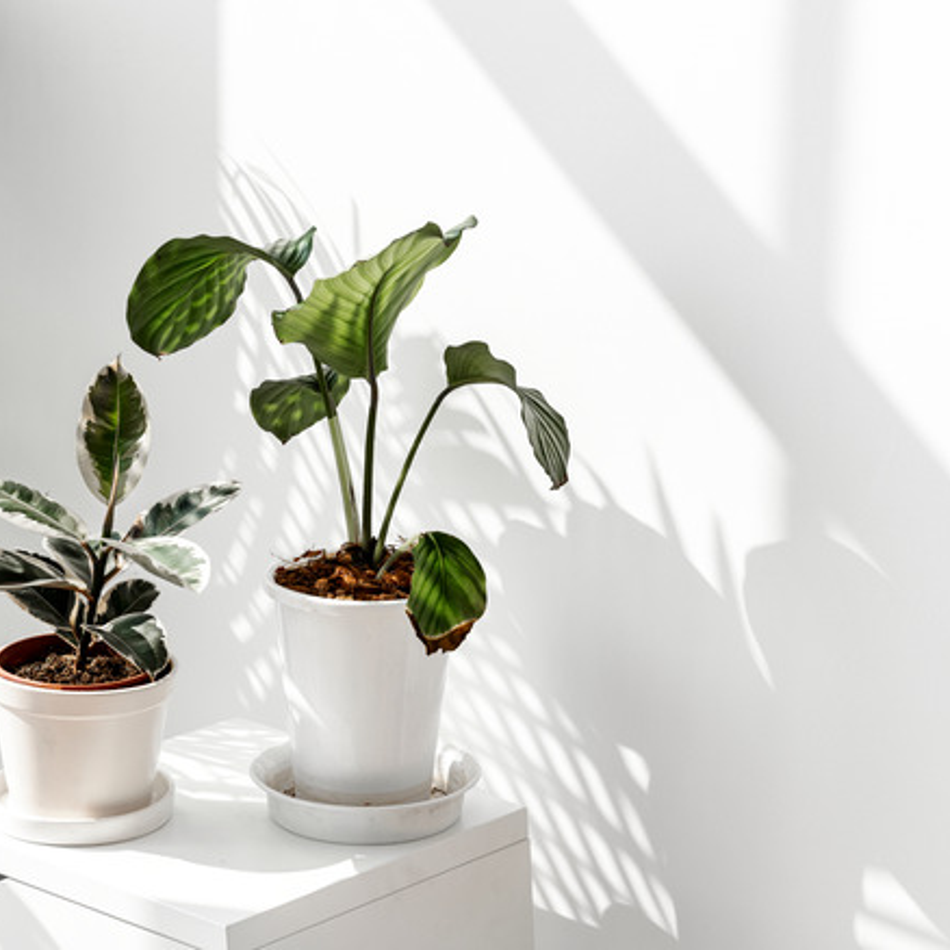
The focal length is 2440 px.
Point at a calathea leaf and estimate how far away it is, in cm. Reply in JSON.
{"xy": [367, 302], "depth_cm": 176.9}
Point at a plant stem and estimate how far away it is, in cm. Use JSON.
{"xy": [335, 434], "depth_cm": 189.7}
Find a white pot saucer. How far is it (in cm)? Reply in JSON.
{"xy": [365, 816], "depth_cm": 186.0}
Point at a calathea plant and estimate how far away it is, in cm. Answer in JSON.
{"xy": [337, 361], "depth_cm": 180.4}
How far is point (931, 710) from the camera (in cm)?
183.7
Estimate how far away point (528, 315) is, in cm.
202.0
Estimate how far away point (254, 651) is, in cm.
226.0
